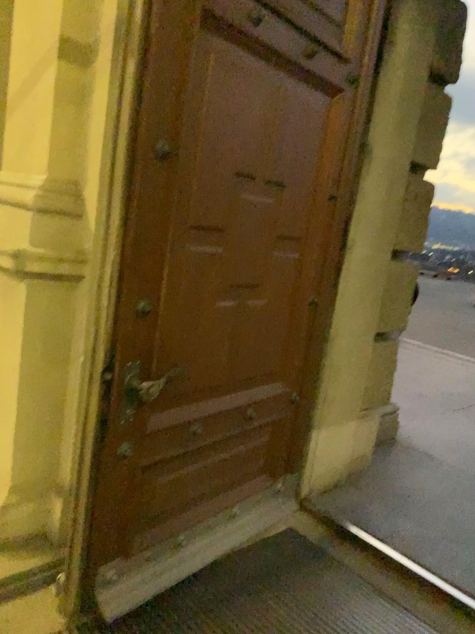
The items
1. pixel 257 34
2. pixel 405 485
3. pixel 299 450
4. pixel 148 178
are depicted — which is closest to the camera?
pixel 148 178

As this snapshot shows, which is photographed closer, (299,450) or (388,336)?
(299,450)

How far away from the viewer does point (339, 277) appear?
2773 millimetres

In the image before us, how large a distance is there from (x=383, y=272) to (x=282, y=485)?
1.34m

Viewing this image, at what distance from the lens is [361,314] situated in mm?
2980

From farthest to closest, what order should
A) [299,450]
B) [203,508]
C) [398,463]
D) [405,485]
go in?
[398,463], [405,485], [299,450], [203,508]

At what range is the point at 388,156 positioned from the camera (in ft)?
9.25

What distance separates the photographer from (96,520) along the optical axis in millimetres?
1869

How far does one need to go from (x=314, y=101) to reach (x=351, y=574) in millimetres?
2165

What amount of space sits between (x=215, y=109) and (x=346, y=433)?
2.15m

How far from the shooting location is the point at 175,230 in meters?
1.82

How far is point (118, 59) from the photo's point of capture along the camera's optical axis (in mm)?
1997

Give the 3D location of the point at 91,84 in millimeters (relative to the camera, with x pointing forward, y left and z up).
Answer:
(2215, 612, 952)

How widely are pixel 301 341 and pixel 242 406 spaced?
49cm

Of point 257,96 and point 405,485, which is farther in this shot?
point 405,485

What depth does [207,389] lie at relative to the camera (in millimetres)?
2172

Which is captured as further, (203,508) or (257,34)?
(203,508)

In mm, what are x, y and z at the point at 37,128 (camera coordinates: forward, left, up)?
(2295, 872, 792)

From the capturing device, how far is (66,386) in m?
2.43

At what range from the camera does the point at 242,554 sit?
2473mm

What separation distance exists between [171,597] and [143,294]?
4.22 feet

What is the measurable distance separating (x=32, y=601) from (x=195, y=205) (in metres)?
1.64

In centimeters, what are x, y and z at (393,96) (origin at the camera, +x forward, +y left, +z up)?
(272, -81, 111)
